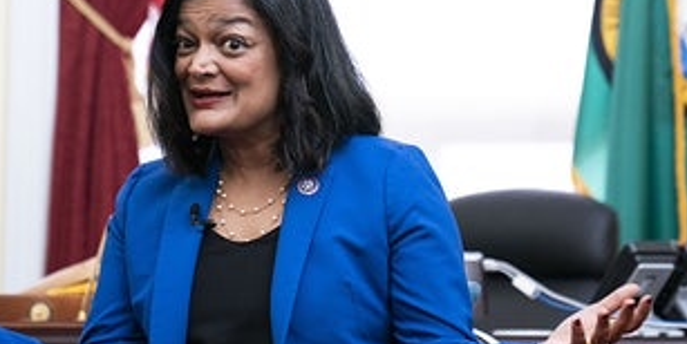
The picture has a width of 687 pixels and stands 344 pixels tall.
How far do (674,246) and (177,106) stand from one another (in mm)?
1304

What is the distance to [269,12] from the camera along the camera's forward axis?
2.15m

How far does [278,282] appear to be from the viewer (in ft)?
6.80

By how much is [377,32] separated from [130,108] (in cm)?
81

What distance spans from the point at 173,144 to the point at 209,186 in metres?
0.08

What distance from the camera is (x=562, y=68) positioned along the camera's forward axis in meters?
4.79

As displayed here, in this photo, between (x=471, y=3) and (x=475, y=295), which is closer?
(x=475, y=295)

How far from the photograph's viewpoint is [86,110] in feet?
15.7

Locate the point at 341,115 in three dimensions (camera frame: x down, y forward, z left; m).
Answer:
(-0.08, 2.21, 0.00)

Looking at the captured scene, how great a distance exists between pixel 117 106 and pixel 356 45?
77 cm

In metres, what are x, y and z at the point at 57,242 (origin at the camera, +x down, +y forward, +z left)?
(0.22, 4.79, 0.88)

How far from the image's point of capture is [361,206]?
2.14 m

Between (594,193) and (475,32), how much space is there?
66 centimetres

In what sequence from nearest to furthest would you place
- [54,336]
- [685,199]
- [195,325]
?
[195,325], [54,336], [685,199]

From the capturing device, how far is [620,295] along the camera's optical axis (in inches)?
71.0

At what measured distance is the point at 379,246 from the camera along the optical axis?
2.13 meters

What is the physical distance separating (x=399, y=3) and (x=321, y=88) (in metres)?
2.70

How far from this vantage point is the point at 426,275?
2109 mm

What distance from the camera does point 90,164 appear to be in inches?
189

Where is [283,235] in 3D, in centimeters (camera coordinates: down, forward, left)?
(9, 211, 8)

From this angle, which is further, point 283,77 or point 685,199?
point 685,199

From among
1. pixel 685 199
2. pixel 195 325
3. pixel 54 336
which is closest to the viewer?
pixel 195 325

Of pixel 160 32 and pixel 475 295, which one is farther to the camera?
pixel 475 295
